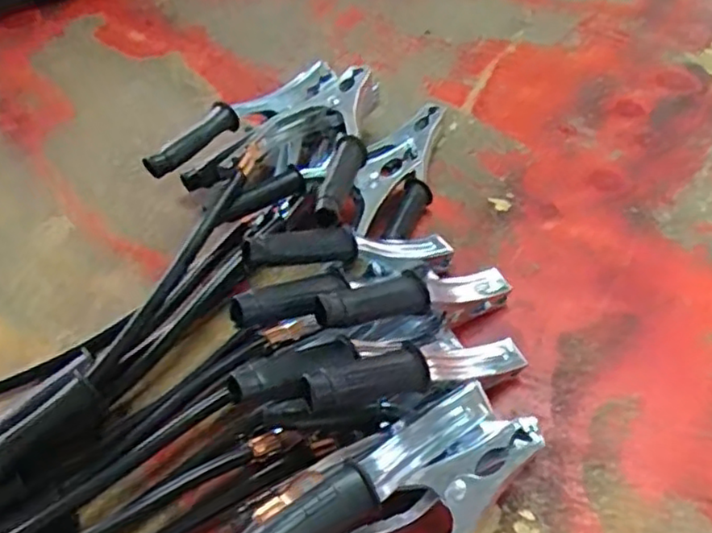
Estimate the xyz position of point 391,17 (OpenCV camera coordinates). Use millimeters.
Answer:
(34, -235, 600)

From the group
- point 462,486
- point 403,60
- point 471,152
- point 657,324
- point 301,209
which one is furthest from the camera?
point 403,60

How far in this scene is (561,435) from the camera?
0.349 m

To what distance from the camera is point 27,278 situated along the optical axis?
1.443 ft

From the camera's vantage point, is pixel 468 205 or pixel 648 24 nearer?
pixel 468 205

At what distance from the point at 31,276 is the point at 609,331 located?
379 millimetres

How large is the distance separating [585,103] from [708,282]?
0.601 feet

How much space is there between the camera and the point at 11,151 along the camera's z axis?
525 mm

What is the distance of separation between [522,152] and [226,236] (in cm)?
23.0

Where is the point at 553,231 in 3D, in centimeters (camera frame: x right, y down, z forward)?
(13.8, -2.5, 43.9)

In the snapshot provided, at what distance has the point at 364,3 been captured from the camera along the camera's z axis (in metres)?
0.619

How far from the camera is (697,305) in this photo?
0.394 meters

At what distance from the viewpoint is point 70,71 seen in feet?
1.920

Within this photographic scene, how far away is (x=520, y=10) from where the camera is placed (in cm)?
60.1

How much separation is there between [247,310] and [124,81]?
0.354m

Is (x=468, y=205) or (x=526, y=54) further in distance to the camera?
(x=526, y=54)

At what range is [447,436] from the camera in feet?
1.007

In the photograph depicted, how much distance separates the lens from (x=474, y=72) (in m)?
0.545

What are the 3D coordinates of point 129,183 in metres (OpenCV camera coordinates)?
(-0.168, -0.062, 0.486)

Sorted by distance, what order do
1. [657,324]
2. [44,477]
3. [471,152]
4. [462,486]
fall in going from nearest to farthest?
[462,486] → [44,477] → [657,324] → [471,152]

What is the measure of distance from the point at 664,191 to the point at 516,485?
0.249m

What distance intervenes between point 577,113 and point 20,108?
1.510 feet

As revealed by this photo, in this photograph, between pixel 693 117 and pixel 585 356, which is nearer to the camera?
pixel 585 356
